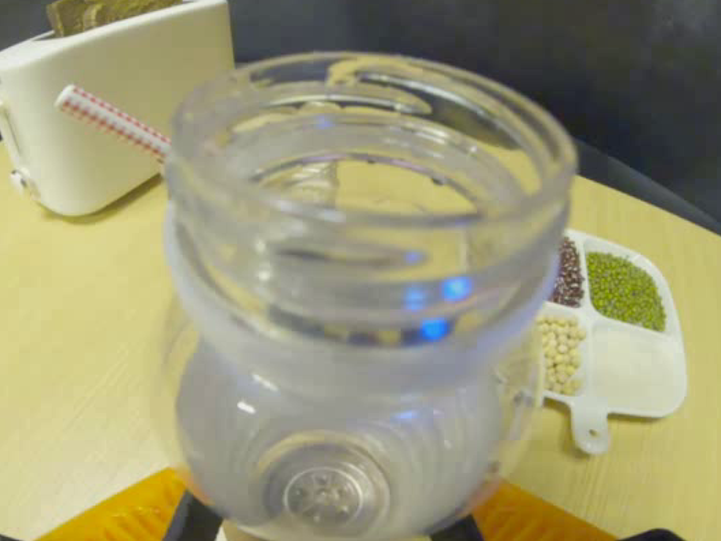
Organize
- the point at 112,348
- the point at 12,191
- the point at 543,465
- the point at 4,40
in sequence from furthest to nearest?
the point at 4,40
the point at 12,191
the point at 112,348
the point at 543,465

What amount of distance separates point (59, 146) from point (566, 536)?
36.7cm

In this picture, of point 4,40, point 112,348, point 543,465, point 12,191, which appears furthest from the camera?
point 4,40

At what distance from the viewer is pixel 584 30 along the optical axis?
413 mm

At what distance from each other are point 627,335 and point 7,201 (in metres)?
0.54

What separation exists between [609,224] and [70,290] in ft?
1.42

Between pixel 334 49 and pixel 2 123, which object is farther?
pixel 334 49

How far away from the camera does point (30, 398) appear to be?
0.21 meters

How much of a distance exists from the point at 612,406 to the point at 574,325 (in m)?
0.06

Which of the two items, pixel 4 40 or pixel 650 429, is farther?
pixel 4 40

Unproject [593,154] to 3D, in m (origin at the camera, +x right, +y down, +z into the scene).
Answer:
(0.309, -0.179, 0.518)

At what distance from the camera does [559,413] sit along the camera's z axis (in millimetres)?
216

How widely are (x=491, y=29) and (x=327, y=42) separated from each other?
0.25 m

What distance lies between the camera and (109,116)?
16.8 centimetres

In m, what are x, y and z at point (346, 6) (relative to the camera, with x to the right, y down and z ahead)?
(-0.013, -0.439, 0.538)

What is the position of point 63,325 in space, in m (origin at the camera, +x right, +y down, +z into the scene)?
(-0.195, 0.039, 0.246)

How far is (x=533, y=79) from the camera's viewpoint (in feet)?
1.63

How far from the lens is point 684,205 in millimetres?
477

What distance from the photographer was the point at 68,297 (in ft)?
0.86

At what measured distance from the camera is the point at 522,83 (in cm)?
50.9

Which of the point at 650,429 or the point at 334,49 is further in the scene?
the point at 334,49

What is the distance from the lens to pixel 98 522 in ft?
0.28

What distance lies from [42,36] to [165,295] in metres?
0.31
